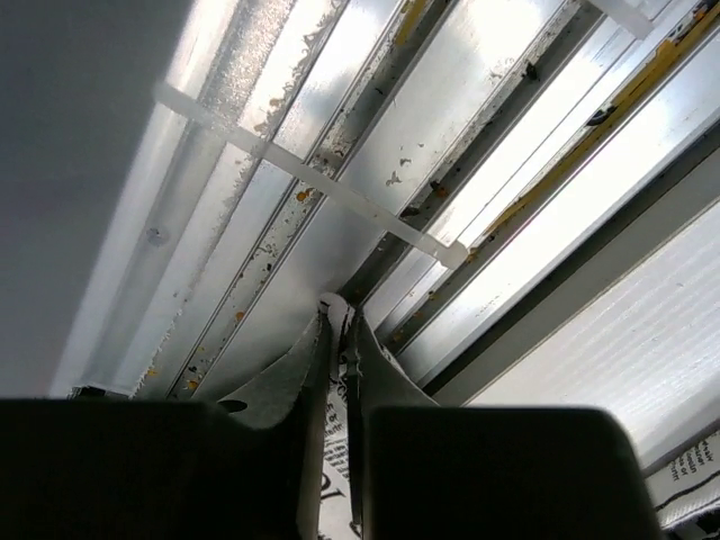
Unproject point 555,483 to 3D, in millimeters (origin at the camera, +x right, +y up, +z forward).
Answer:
(14, -15, 31)

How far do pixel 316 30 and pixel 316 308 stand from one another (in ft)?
0.265

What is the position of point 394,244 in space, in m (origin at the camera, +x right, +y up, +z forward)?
(0.010, 0.010, 0.135)

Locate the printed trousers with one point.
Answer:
(336, 439)

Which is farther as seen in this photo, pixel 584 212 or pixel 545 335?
pixel 545 335

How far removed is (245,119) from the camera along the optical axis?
11.1 cm

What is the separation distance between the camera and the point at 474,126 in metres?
0.114

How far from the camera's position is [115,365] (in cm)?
16.4

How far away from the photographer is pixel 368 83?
0.107m

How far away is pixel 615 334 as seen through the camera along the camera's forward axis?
146 mm

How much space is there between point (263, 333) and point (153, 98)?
79 millimetres

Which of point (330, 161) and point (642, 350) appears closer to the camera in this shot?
point (330, 161)

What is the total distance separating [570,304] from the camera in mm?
140

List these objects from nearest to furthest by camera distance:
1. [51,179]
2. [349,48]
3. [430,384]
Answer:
1. [349,48]
2. [51,179]
3. [430,384]

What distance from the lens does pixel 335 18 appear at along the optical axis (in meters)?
0.098

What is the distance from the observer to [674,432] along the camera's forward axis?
17.2 centimetres

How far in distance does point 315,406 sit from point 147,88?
88mm
